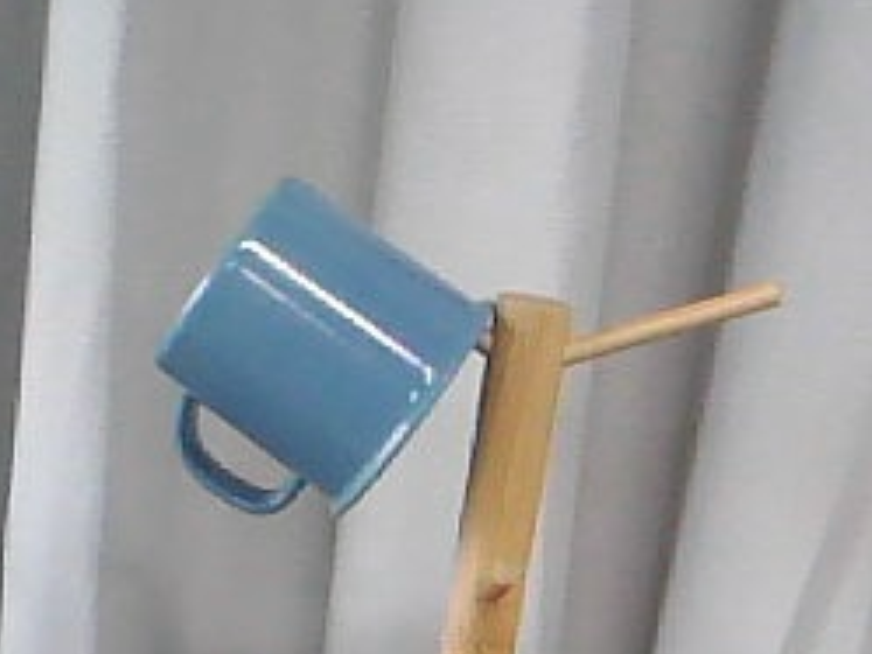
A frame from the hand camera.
Question: The cup at pixel (316, 340) less wide than 160mm?
A) Yes
B) No
Answer: A) Yes

